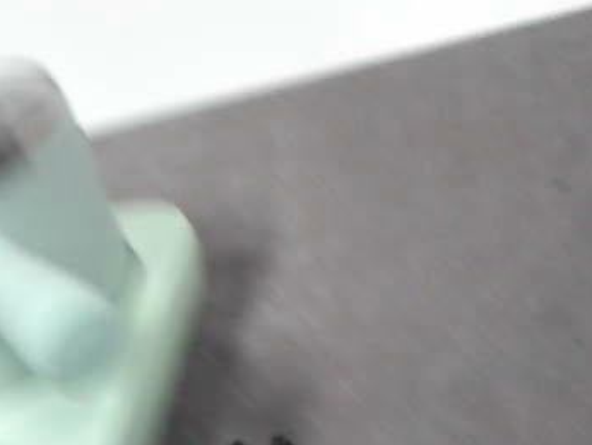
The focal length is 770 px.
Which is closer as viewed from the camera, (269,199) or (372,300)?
(372,300)

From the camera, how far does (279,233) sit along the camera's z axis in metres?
0.488

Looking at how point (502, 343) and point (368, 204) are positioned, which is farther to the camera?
point (368, 204)

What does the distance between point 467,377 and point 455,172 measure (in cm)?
19.3

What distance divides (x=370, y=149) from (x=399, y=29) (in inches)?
7.38

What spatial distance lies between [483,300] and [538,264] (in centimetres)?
3.7

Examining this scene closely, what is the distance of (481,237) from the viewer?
0.423 metres

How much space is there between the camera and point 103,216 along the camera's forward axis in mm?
340

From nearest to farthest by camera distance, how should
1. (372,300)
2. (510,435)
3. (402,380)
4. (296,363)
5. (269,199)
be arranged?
1. (510,435)
2. (402,380)
3. (296,363)
4. (372,300)
5. (269,199)

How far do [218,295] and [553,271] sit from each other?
181 mm

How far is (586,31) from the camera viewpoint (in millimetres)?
644

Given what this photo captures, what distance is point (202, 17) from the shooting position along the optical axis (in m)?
0.706

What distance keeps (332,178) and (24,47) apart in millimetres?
366

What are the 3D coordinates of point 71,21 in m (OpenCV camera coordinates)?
(-0.206, -0.184, 0.714)

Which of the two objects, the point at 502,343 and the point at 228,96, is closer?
the point at 502,343

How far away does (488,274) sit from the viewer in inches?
15.40

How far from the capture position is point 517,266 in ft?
1.281

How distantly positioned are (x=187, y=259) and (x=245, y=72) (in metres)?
0.382

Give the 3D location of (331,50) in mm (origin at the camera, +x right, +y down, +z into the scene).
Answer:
(31, -155, 715)

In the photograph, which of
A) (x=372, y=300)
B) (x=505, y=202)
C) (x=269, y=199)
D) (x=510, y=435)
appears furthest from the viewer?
(x=269, y=199)

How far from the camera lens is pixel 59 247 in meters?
0.306

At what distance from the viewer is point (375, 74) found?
69.3 cm

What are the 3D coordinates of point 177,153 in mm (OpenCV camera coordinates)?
(-102, -59, 660)
